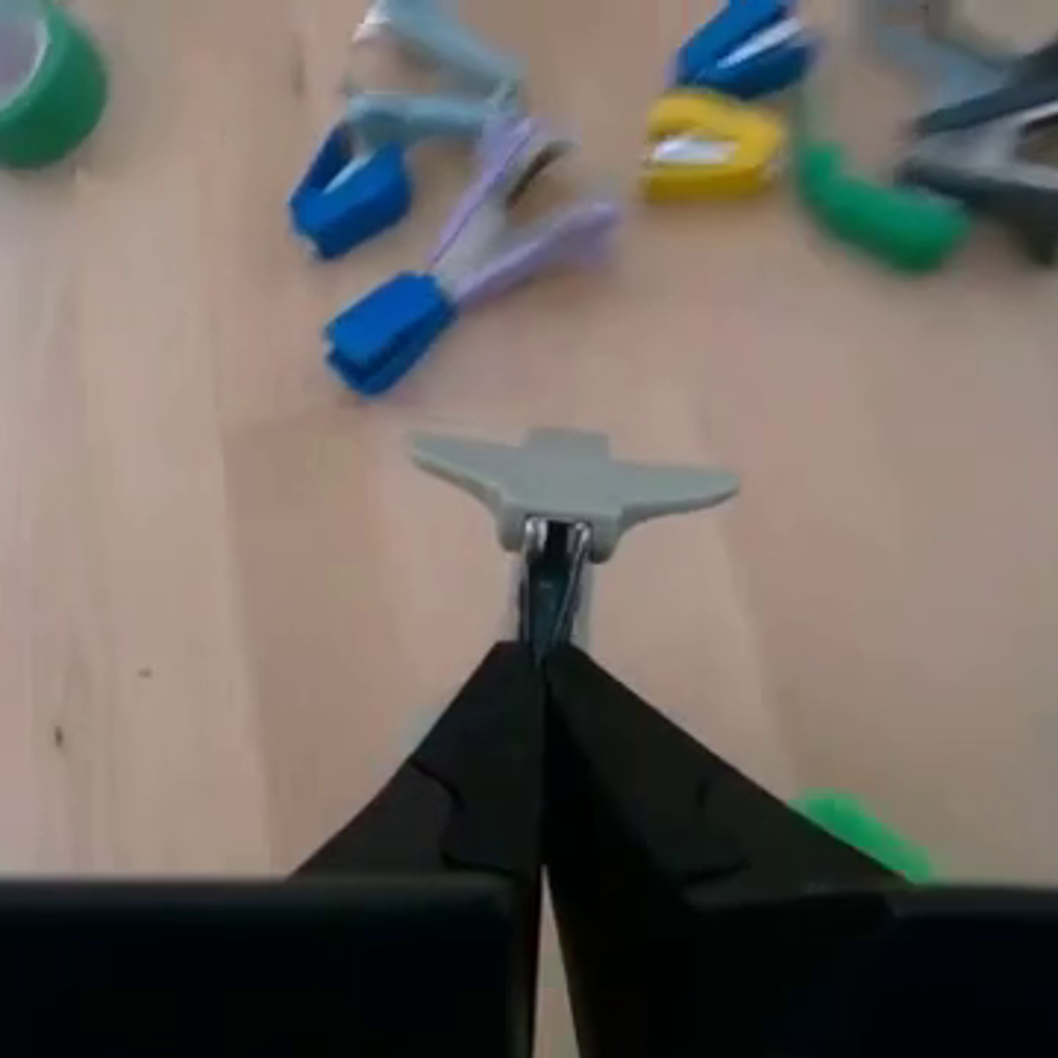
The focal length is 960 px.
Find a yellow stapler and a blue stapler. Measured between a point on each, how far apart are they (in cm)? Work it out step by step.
Yellow stapler: at (715, 157), depth: about 27.0 cm
Blue stapler: at (747, 57), depth: about 27.5 cm
Gap across the image: about 3.3 cm
Depth gap = 27.5 - 27.0 = 0.5 cm
Straight-line distance = sqrt(gap across the image^2 + depth gap^2) = sqrt(3.3^2 + 0.5^2) = 3.3 cm
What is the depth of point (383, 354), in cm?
27.7
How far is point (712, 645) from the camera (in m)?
0.253
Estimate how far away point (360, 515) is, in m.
0.284
